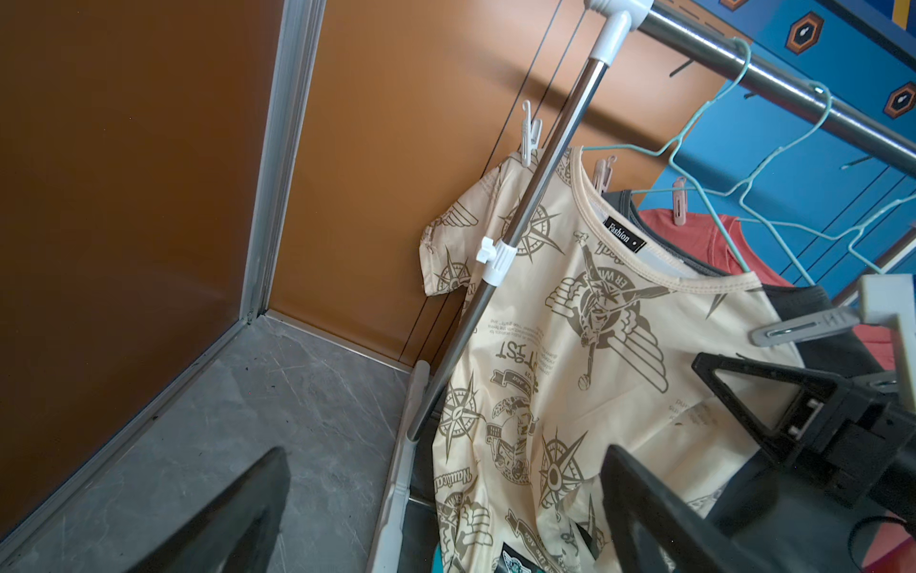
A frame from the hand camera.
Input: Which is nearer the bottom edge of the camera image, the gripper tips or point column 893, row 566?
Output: Point column 893, row 566.
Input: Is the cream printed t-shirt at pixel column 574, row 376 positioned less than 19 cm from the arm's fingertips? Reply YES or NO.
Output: NO.
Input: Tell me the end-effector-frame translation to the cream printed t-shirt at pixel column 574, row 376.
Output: Right by 16.4 cm; down by 20.4 cm; forward by 25.6 cm.
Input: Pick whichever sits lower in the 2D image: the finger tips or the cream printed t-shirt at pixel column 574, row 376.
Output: The finger tips.
